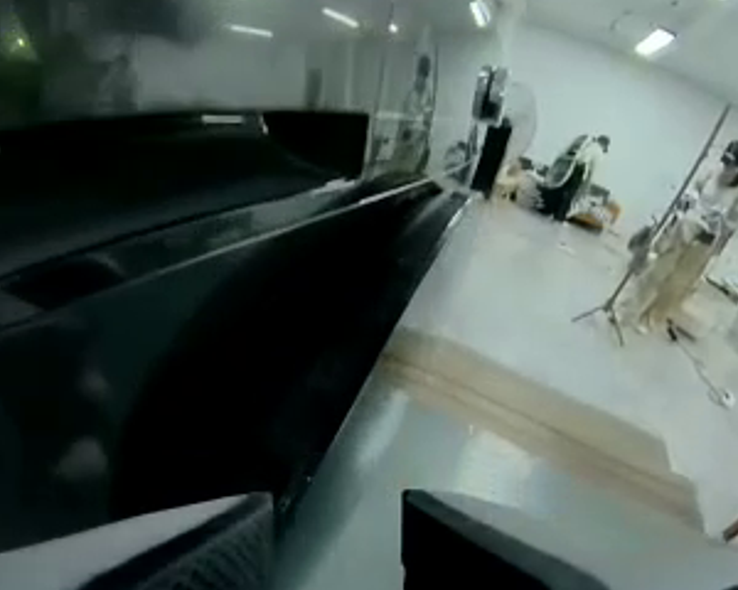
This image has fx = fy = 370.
Question: What's the distance from my viewpoint to the spot at column 591, row 350? Tell me briefly.
Answer: 7.0 feet, roughly.

Question: So how far is the spot at column 621, row 529 from the spot at column 645, row 242? Tell me briefly.
Answer: Estimated: 6.1 feet.

Question: Find the real distance, not the image one, between the spot at column 658, row 433 and the spot at column 591, row 350. Tell me briefly.
Answer: That's roughly 2.2 feet.

